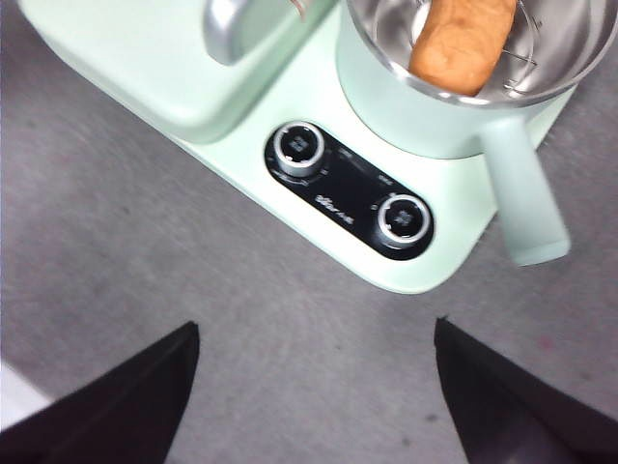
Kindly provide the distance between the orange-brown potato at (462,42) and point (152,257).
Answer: 26.9 cm
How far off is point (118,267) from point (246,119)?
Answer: 15.6 cm
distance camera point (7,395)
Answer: 32.4 cm
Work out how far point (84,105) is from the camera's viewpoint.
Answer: 37.5 cm
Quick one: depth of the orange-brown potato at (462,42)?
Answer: 23.9 cm
